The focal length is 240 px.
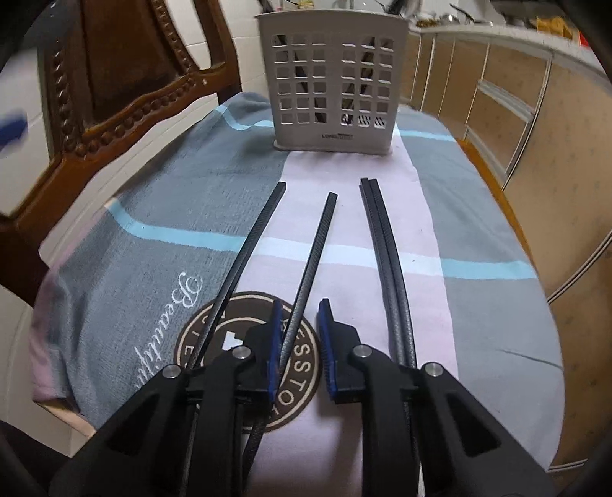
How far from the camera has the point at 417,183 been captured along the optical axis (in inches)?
7.70

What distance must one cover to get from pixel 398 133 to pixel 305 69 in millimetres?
152

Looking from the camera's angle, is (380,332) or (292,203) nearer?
(380,332)

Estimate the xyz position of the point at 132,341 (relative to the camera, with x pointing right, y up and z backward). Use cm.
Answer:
(-10.8, -5.9, -11.2)

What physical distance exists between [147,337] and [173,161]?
0.204 m

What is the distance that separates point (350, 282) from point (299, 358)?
54 millimetres

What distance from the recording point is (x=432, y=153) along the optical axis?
0.750ft

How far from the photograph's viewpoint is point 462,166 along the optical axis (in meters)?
0.212

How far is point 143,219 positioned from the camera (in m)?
0.182

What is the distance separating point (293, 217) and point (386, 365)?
129 mm

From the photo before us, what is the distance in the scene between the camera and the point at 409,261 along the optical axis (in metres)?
0.144

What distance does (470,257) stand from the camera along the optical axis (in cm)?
14.0

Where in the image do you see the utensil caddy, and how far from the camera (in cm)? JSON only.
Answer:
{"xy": [332, 82], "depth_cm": 18.3}

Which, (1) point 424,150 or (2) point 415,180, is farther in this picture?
(1) point 424,150

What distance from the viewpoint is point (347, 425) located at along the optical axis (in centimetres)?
8.5

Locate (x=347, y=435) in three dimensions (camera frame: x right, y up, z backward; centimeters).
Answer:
(2.0, -8.7, -8.2)

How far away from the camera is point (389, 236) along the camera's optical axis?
0.509 feet

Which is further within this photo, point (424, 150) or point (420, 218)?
point (424, 150)
